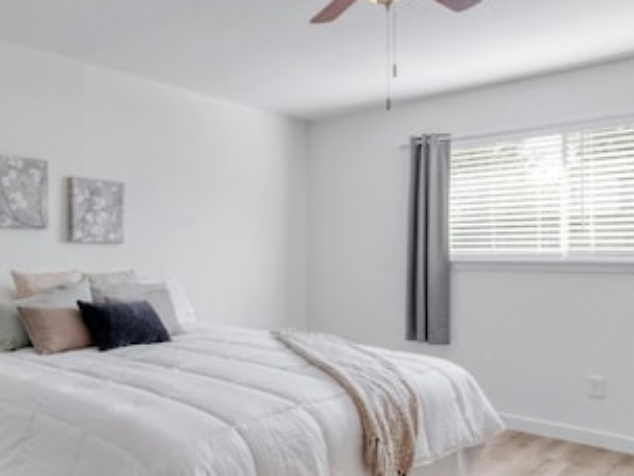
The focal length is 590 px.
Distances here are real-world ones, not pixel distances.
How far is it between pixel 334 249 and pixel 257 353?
2.88m

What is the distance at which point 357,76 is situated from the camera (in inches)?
171

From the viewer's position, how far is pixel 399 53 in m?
3.91

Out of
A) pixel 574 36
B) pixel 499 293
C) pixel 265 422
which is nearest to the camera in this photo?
pixel 265 422

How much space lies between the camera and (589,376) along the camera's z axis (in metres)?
4.40

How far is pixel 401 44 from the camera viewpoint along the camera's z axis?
376cm

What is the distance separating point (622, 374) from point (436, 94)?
2.34 meters

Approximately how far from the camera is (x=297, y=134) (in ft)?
18.6

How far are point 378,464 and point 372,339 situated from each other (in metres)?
3.16

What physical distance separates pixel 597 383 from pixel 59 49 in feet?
13.3

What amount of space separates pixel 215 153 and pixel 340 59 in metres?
1.33

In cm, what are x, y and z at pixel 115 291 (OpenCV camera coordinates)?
(-114, 30, 316)

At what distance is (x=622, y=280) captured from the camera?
14.2 ft

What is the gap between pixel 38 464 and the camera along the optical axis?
1.69 metres

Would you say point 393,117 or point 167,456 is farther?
point 393,117

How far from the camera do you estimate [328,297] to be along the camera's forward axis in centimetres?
556

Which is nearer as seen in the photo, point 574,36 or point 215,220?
point 574,36

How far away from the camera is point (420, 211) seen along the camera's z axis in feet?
16.2

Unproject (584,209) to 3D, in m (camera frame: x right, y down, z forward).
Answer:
(1.72, -0.18, 4.49)

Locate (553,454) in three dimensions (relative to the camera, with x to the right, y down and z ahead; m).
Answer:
(1.42, 1.36, 4.10)

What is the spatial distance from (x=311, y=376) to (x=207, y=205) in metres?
2.63

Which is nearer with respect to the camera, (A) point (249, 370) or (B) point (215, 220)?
(A) point (249, 370)

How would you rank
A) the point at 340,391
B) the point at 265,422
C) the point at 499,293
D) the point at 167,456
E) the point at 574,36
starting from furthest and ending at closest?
the point at 499,293, the point at 574,36, the point at 340,391, the point at 265,422, the point at 167,456
